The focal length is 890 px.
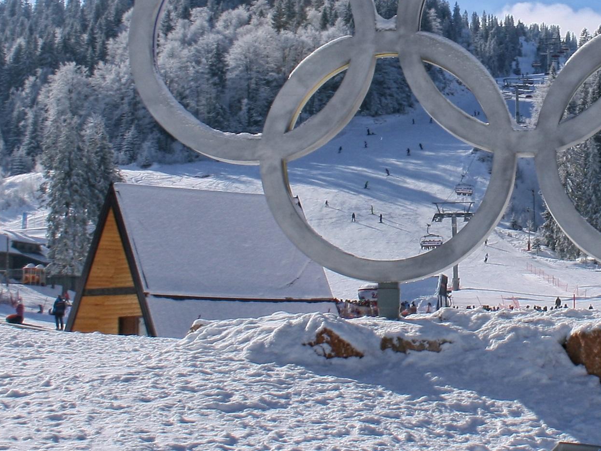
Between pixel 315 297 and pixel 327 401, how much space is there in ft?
44.7

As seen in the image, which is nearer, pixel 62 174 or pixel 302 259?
pixel 302 259

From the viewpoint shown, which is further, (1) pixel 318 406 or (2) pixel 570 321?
(2) pixel 570 321

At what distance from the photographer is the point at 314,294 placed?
72.2 feet

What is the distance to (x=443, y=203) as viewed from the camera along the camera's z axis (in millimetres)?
78885

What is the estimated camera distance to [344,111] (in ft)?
37.4

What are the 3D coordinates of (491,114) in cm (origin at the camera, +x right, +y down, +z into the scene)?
(239, -138, 1098)

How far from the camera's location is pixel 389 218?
73.6 meters

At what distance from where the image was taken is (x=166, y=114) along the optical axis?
1171cm

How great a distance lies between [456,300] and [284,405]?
3752 centimetres

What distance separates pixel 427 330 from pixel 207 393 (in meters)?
2.79

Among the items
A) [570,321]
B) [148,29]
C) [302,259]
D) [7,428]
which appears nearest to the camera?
[7,428]

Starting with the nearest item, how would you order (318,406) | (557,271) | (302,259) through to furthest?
(318,406) < (302,259) < (557,271)

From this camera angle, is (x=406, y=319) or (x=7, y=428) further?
(x=406, y=319)

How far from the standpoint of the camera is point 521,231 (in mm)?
73869

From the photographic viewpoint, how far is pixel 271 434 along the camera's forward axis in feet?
23.6

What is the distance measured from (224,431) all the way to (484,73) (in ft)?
19.8

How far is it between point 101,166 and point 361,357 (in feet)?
189

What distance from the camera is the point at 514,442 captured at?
7.20 meters

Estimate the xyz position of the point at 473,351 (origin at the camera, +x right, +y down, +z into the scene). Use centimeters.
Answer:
(191, 139, 958)

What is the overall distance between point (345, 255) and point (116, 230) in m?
11.8

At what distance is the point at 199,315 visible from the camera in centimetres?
2058

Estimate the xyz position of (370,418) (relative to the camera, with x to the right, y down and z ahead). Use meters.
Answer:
(0.63, 1.72, 7.81)
